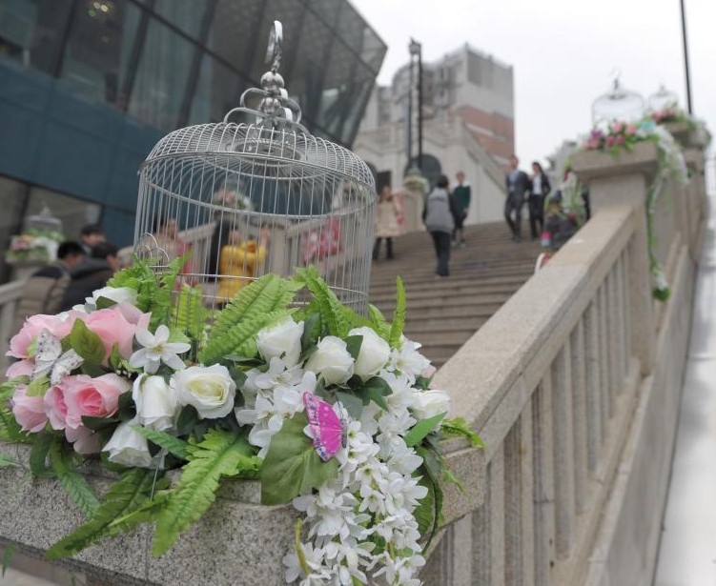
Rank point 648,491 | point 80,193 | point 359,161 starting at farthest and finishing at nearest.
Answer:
point 80,193 → point 648,491 → point 359,161

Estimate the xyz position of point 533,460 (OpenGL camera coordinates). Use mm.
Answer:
(749, -717, -2604)

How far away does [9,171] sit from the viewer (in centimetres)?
1185

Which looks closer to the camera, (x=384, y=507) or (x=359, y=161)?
(x=384, y=507)

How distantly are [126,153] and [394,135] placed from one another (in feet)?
72.6

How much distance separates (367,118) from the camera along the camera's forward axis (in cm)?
5362

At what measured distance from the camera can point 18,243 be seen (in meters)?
9.35

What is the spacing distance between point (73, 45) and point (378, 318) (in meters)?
13.6

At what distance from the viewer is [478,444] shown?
66.5 inches

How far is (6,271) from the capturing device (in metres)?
11.8

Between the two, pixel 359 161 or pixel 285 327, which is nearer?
pixel 285 327

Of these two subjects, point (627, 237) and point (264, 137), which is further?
point (627, 237)

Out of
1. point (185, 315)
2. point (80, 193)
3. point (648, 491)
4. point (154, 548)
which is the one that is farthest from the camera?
point (80, 193)

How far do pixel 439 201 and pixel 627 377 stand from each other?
451 cm

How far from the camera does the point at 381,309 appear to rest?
6.34 m

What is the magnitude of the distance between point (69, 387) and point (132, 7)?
14539mm

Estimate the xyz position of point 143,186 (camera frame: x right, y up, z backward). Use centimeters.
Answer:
(-65, 32, -185)

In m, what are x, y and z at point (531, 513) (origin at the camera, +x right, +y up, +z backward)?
(0.70, -0.89, -2.47)

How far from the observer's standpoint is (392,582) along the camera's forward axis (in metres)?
1.12

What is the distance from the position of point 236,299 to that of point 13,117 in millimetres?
12706

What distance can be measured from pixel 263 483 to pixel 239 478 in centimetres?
8

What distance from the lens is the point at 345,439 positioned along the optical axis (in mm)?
1122

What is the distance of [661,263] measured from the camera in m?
6.37
